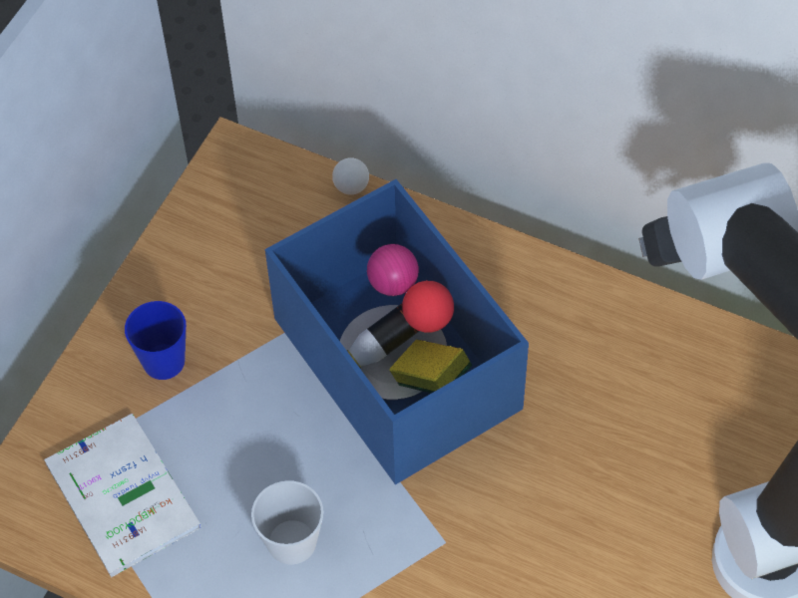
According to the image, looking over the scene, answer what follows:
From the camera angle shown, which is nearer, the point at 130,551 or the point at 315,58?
the point at 130,551

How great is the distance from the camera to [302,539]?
2.309 meters

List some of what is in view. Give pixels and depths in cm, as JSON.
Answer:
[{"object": "cup", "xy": [158, 338], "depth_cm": 245.4}, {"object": "book", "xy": [122, 494], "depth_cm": 233.5}]

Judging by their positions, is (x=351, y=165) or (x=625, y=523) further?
(x=351, y=165)

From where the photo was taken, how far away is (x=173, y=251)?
2.549m

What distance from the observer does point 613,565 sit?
228.8 centimetres

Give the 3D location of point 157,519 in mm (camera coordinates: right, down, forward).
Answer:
(-305, 279, 2316)

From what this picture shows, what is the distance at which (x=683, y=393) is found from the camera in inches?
95.15

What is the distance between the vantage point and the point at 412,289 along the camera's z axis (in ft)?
7.718

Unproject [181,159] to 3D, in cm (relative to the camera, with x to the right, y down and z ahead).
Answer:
(-33.4, -21.4, 281.8)

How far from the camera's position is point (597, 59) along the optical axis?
2281mm

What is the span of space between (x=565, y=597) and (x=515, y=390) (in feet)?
0.888

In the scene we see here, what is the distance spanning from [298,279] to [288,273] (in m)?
0.110

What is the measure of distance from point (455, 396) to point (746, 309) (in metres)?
0.530

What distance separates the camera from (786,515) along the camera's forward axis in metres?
2.059

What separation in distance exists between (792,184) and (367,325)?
58.6cm

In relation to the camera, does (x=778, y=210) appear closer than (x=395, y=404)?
Yes

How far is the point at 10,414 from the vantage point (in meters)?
2.587
